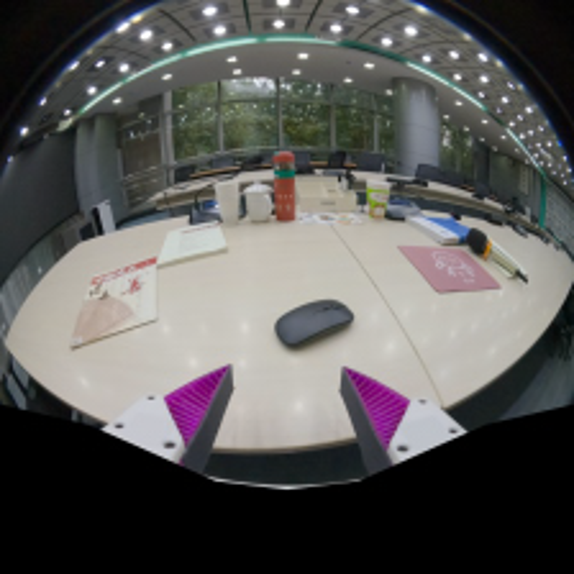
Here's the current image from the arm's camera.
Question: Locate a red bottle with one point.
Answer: (285, 190)

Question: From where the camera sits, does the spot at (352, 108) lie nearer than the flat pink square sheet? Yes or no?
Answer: No.

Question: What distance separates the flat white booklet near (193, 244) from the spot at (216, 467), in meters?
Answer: I get 0.88 m.

